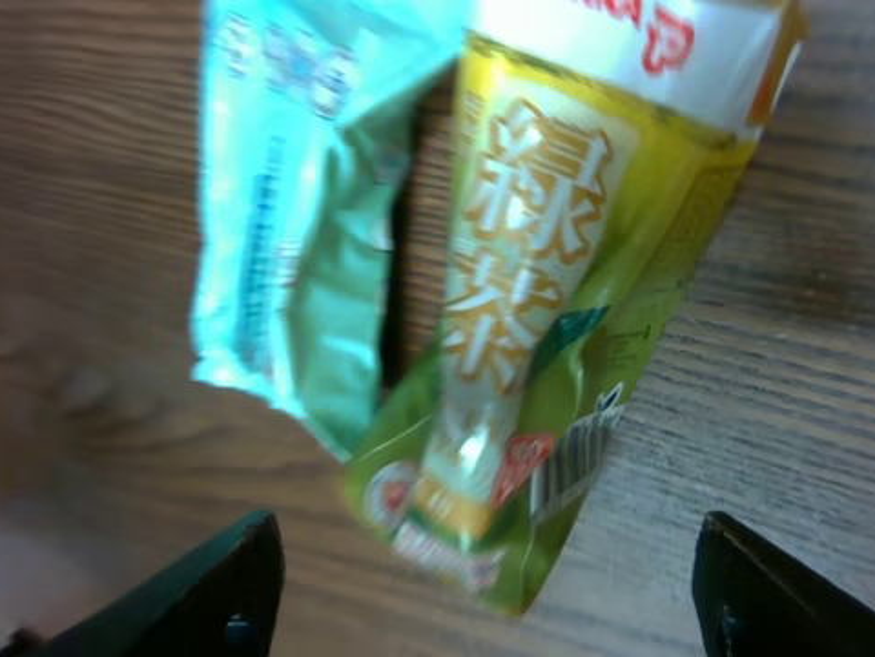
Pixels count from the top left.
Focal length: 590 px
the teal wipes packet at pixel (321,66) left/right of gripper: Left
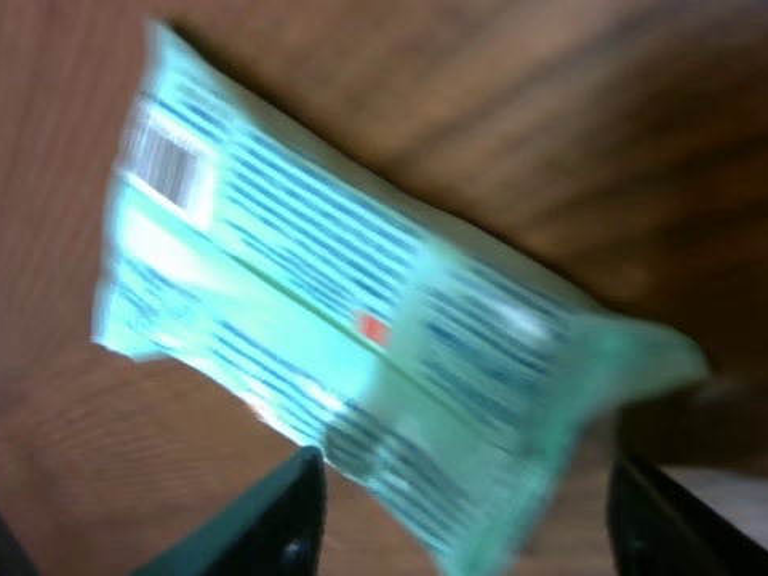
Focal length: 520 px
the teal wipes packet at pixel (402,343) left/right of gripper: Left
